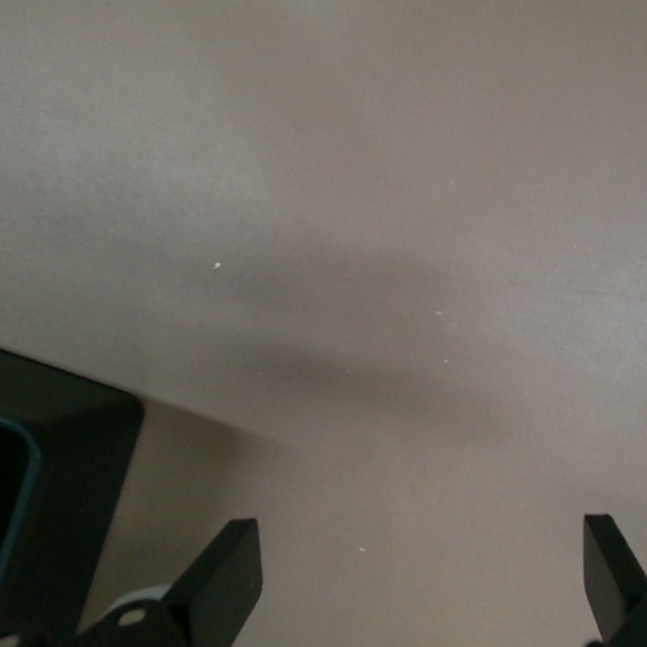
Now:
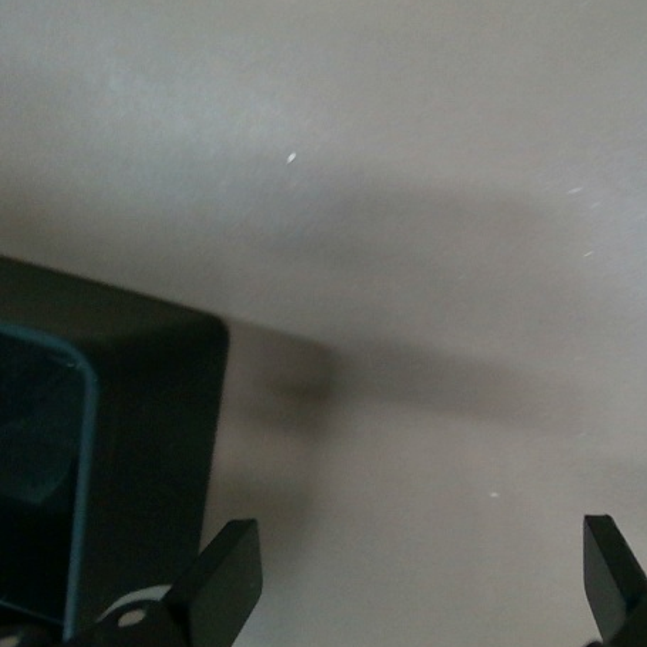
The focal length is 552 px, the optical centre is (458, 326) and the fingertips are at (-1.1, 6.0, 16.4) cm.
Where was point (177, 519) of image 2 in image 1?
[71, 577]
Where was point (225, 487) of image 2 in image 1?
[119, 549]
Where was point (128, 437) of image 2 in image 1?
[51, 500]
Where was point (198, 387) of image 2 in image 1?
[112, 457]
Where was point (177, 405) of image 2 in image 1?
[92, 474]
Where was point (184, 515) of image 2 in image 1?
[78, 573]
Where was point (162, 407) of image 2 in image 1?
[81, 475]
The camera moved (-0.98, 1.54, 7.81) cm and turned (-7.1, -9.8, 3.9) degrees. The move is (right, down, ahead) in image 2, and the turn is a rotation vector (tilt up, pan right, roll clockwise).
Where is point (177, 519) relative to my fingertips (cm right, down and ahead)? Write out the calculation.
In image 1: (71, 577)
Lens distortion: small
Corrected for the turn = (71, 577) rotated by (7.1, 9.8, -3.9) degrees = (224, 499)
Parallax in x = 224 - 177 = 47 px
Pixels from centre = 224 - 458 = -234 px
Depth = (focal length × move right - pixels from centre × move ahead) / parallax = (552 × (-0.98) - (-234) × 7.81) / 47 = (-540.96 - (-1827.54)) / 47 = 1286.58 / 47 = 27.4 cm
Right of the camera ≈ -14.1 cm
Down from the camera ≈ 9.7 cm
From the fingertips = (right, down, depth) - fingertips = (-14.1, 9.7, 27.4) - (-1.1, 6.0, 16.4) = (-13.0, 3.7, 11.0) cm
Between the fingers? no
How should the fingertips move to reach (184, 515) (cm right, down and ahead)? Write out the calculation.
In image 1: (78, 573)
Lens distortion: small
Corrected for the turn = (78, 573) rotated by (7.1, 9.8, -3.9) degrees = (229, 496)
Parallax in x = 229 - 184 = 45 px
Pixels from centre = 229 - 458 = -229 px
Depth = (focal length × move right - pixels from centre × move ahead) / parallax = (552 × (-0.98) - (-229) × 7.81) / 45 = (-540.96 - (-1788.49)) / 45 = 1247.53 / 45 = 27.7 cm
Right of the camera ≈ -13.9 cm
Down from the camera ≈ 9.6 cm
From the fingertips = (right, down, depth) - fingertips = (-13.9, 9.6, 27.7) - (-1.1, 6.0, 16.4) = (-12.8, 3.6, 11.3) cm
Between the fingers? no
